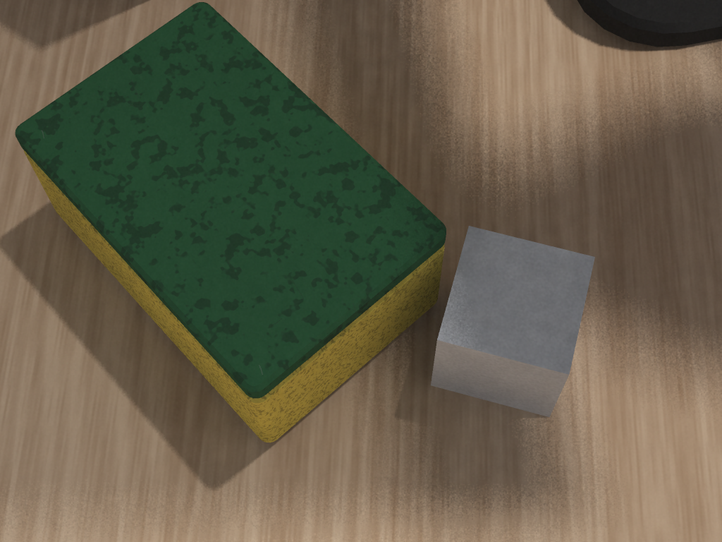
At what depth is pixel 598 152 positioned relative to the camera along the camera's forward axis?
29.9 cm

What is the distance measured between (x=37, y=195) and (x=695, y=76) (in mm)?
183

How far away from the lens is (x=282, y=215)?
247 millimetres

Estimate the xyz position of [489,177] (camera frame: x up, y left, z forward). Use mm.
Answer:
(25, -34, 295)

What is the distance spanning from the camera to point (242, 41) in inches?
10.53

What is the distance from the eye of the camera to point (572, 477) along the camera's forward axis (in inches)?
10.24

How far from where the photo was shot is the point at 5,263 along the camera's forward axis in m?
0.286

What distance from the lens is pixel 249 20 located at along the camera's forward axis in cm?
31.9

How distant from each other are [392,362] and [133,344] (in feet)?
0.212

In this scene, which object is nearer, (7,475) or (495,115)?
(7,475)

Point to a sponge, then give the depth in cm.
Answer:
[237, 216], 24.7 cm

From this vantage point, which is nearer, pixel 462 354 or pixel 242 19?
pixel 462 354

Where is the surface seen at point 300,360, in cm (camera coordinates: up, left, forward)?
(-1.9, 1.3, 23.4)

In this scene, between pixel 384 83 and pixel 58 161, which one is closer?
pixel 58 161

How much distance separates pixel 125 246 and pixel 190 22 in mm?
62

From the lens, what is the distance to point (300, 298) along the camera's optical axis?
23.8 centimetres

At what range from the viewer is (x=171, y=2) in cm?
32.2

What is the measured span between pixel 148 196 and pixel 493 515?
0.108 metres
